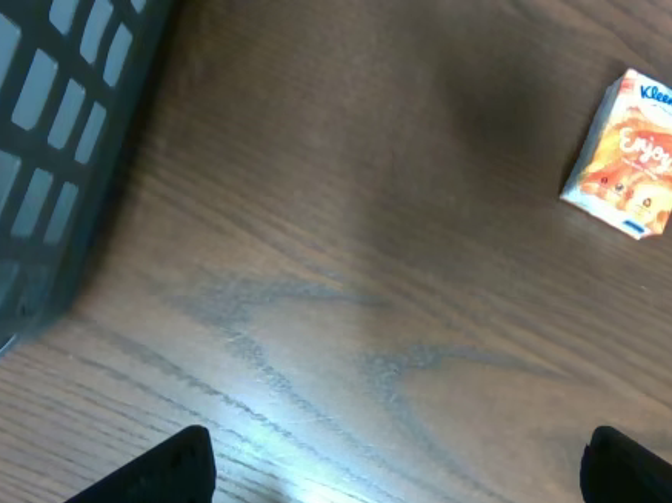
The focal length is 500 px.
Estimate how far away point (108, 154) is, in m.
0.236
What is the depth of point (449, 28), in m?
0.281
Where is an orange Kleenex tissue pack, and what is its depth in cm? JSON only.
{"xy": [629, 174], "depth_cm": 25.0}
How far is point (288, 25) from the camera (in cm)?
27.4
